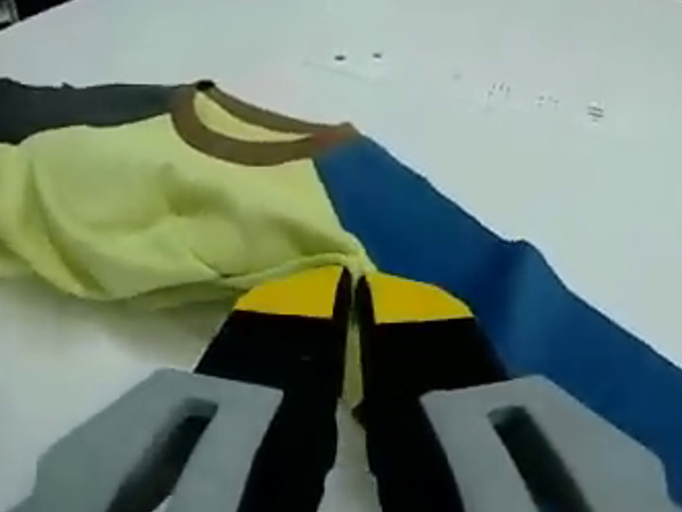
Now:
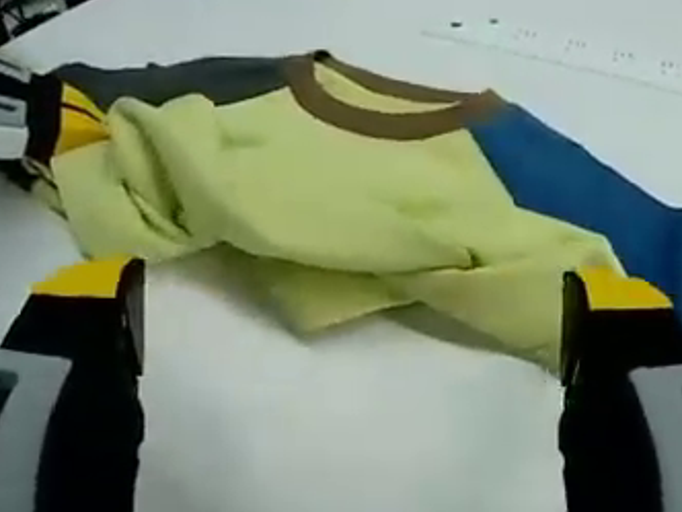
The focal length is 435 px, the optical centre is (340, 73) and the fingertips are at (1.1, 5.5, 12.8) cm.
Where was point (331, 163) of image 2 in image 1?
[188, 181]
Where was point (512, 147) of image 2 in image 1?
[350, 175]
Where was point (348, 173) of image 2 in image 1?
[199, 191]
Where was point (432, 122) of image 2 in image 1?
[284, 150]
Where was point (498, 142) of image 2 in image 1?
[337, 171]
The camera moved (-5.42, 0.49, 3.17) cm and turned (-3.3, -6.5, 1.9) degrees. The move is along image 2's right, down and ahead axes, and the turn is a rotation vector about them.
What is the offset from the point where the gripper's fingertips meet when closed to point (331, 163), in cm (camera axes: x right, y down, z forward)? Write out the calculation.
In image 1: (188, 181)
Lens distortion: too large to triangulate
Estimated depth ≈ 21.7 cm
Right of the camera = (x − centre x) × depth ÷ focal length = (331 − 340) × 21.7 ÷ 435 = -0.4 cm
Down from the camera = (y − centre y) × depth ÷ focal length = (163 − 73) × 21.7 ÷ 435 = 4.5 cm
Offset = (right, down, depth) − fingertips = (-0.4, 4.5, 21.7) − (1.1, 5.5, 12.8) = (-1.5, -1.0, 8.9) cm
Between the fingers? no
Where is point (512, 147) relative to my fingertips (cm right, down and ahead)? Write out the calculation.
In image 1: (350, 175)
Lens distortion: too large to triangulate
Estimated depth ≈ 21.4 cm
Right of the camera ≈ 9.1 cm
Down from the camera ≈ 3.9 cm
Offset = (right, down, depth) − fingertips = (9.1, 3.9, 21.4) − (1.1, 5.5, 12.8) = (8.0, -1.6, 8.6) cm
Between the fingers? no
